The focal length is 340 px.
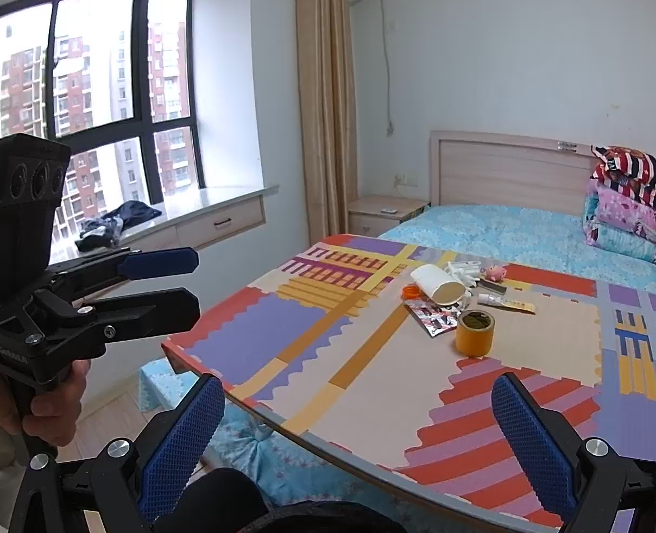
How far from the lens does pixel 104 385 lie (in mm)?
1345

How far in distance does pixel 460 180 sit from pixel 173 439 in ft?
7.308

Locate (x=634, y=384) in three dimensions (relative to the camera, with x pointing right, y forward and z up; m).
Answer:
(0.361, 0.251, -0.135)

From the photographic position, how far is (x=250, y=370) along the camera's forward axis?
0.405m

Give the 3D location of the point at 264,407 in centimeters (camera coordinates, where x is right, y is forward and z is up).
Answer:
(-7.4, 34.5, -15.5)

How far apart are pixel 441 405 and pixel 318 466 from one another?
329 millimetres

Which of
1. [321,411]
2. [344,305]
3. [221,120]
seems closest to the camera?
[321,411]

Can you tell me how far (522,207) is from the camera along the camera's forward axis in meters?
1.798

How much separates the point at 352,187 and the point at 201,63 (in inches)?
56.33

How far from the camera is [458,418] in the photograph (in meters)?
0.291

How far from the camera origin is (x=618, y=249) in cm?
111.1

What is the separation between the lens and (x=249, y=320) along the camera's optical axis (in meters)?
0.514

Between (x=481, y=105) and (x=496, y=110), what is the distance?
0.097m

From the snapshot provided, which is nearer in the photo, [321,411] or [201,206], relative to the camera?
[321,411]

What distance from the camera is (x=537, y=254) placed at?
119.0cm

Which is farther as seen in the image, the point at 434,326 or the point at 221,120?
the point at 221,120

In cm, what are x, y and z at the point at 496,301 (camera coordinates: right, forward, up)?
(24.9, 45.1, -5.0)

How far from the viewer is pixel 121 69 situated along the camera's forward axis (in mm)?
1619

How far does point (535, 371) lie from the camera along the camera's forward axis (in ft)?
1.052

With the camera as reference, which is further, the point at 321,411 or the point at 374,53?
the point at 374,53

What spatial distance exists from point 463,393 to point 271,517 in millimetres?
268

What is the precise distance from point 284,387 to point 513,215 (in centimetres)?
179.7

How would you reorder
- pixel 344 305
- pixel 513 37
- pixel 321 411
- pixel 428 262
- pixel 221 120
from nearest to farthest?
pixel 321 411 → pixel 344 305 → pixel 428 262 → pixel 513 37 → pixel 221 120
